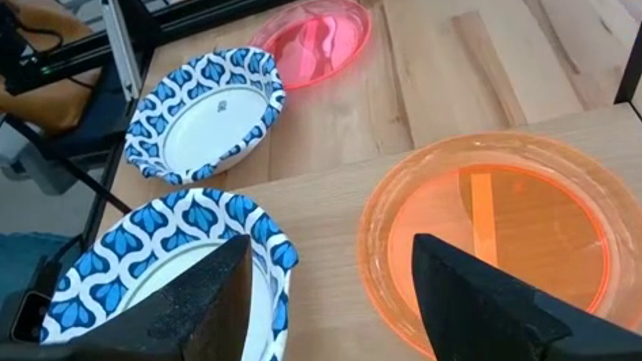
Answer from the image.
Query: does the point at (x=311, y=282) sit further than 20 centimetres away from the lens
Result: yes
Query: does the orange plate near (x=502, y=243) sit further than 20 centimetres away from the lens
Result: yes
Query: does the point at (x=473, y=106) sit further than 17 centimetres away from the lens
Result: yes
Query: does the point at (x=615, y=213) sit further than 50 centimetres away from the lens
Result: no
